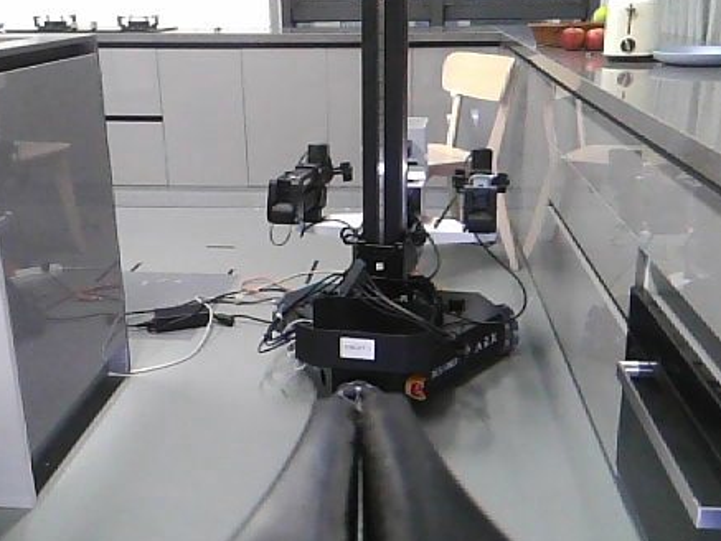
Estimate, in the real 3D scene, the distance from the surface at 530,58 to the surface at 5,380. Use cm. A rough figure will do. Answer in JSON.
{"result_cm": 177}
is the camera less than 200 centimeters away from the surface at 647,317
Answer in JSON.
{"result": true}
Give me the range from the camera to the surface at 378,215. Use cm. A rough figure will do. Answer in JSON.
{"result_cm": 212}
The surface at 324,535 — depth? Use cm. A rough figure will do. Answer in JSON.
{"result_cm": 8}
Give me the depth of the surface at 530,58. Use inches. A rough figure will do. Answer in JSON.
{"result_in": 100}
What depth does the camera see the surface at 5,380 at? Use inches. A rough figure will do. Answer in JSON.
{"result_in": 65}
